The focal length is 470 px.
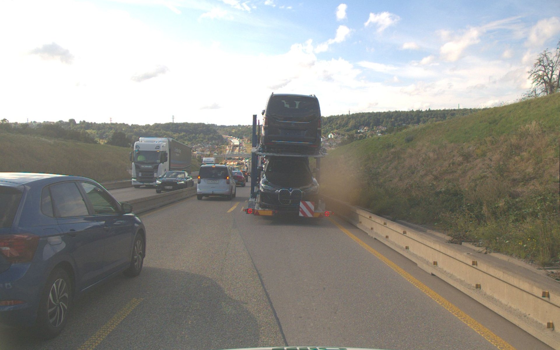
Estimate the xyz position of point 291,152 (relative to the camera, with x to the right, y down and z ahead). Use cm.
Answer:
(22, -61, 1519)

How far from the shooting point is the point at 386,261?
836cm

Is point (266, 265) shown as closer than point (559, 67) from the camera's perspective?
Yes

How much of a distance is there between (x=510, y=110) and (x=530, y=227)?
24.3 m

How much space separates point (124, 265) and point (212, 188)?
1782cm

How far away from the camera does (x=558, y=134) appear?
1977 centimetres

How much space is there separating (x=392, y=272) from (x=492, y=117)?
26781 millimetres

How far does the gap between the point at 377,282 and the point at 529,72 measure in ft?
228

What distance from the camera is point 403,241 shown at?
9.25 m

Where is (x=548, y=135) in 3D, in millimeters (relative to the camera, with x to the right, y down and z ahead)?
(12088, -1619, 21563)

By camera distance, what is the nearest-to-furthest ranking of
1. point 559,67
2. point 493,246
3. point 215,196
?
point 493,246
point 215,196
point 559,67

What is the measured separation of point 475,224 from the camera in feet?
38.4

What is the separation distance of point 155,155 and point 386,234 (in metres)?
32.2

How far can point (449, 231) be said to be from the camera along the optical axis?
39.3 feet

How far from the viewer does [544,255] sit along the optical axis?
26.4 feet

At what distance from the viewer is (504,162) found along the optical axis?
21.8 m

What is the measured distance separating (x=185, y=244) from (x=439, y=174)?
18.6 meters

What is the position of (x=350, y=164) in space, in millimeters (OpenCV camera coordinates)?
(7586, -798, 54049)

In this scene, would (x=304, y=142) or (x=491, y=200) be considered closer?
(x=491, y=200)

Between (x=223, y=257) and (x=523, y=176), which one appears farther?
(x=523, y=176)

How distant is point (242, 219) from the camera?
50.7 feet

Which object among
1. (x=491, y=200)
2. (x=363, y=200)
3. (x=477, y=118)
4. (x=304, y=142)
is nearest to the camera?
(x=491, y=200)

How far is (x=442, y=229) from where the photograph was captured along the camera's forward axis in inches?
485
